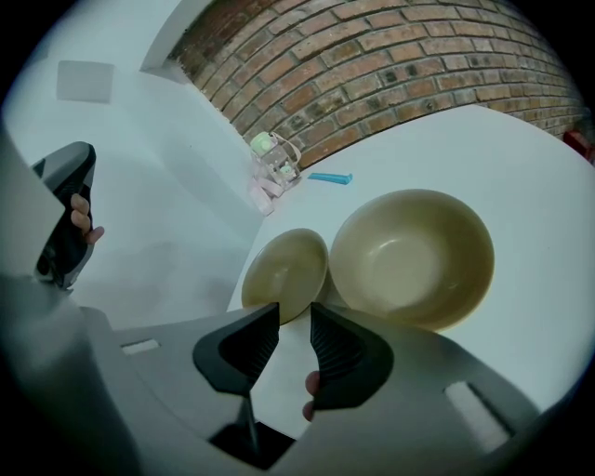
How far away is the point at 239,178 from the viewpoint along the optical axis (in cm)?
40.0

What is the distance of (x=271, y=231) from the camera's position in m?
0.327

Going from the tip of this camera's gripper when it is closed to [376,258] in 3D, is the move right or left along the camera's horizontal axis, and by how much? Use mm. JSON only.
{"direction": "right", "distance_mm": 87}

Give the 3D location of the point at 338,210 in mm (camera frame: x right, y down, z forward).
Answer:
(73, -43, 234)

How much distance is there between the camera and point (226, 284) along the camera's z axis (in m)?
0.313

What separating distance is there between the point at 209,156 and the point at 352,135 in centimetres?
43.7

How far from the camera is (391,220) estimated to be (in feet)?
0.391

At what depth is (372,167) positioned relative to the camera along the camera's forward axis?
255 millimetres

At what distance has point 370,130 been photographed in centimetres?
34.9

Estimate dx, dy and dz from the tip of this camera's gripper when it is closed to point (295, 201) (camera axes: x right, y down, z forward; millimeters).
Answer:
(3, -141, 248)

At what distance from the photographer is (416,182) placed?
16.9 centimetres

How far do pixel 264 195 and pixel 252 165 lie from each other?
0.522 feet

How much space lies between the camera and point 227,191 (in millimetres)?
360

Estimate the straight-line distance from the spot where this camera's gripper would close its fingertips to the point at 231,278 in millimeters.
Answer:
271

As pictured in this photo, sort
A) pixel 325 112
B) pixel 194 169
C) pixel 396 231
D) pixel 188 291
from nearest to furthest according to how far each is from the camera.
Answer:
pixel 396 231 < pixel 188 291 < pixel 194 169 < pixel 325 112

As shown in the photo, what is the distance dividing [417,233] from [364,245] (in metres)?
0.053

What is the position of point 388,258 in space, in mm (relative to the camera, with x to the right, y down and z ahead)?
(89, 23, 121)

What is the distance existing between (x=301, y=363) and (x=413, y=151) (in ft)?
1.294

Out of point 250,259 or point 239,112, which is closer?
point 250,259

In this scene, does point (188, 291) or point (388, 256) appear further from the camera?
point (188, 291)

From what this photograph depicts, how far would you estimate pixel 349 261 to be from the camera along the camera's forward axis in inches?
4.97

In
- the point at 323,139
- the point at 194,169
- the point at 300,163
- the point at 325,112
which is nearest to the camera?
the point at 194,169

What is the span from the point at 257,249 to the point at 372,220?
0.837 ft

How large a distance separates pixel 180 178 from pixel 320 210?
1.129 feet

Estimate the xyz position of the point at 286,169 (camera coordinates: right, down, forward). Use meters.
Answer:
(-0.029, -0.193, 0.388)

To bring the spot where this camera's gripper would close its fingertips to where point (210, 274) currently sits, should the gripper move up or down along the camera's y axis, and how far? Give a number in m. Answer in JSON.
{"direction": "down", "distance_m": 0.042}

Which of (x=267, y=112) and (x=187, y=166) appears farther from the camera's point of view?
(x=267, y=112)
